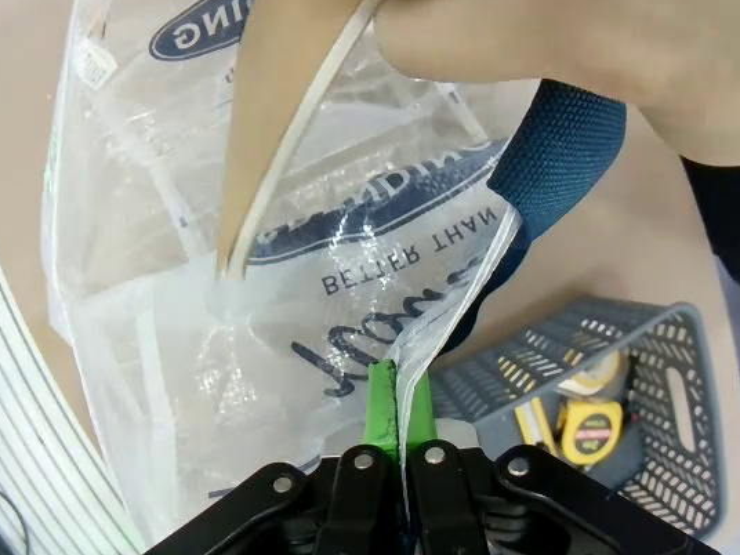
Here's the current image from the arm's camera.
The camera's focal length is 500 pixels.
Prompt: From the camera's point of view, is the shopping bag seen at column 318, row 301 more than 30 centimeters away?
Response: No

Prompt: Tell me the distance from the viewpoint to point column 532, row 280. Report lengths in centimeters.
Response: 39.7 centimeters

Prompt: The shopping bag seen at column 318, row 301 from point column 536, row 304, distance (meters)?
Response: 0.257 meters

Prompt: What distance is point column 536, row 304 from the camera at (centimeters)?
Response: 39.9 centimeters

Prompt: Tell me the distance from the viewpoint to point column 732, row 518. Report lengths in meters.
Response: 0.459 meters

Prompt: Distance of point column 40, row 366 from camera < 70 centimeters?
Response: Yes

